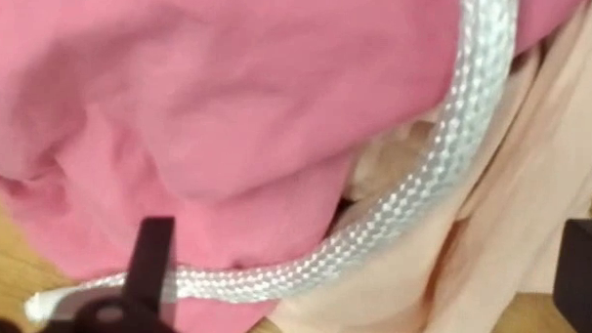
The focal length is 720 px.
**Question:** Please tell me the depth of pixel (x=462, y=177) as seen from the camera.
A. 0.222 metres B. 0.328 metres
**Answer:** A

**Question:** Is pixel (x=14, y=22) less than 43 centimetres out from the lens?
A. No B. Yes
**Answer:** B

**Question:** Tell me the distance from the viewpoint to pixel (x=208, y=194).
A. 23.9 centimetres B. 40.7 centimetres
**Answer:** A

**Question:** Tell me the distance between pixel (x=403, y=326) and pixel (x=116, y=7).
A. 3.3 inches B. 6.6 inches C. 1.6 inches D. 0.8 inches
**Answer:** B

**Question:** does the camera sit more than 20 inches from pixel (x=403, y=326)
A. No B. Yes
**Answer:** A

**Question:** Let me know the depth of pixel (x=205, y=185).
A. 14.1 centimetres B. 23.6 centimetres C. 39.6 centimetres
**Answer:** B

